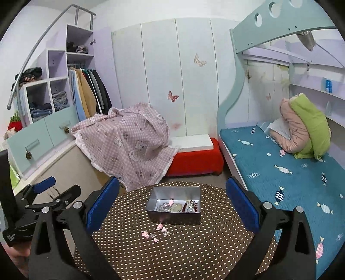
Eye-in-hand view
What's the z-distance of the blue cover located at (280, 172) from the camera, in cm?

Looks like 72.3 centimeters.

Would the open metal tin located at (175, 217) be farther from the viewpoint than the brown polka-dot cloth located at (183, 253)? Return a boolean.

True

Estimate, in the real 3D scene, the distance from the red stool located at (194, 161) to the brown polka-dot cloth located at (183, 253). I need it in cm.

About 114.0 centimeters, straight-line.

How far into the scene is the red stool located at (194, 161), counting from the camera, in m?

Close to 1.353 meters.

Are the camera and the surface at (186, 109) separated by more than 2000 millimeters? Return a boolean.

False

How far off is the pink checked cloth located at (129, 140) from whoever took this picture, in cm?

92.6 centimeters, roughly.

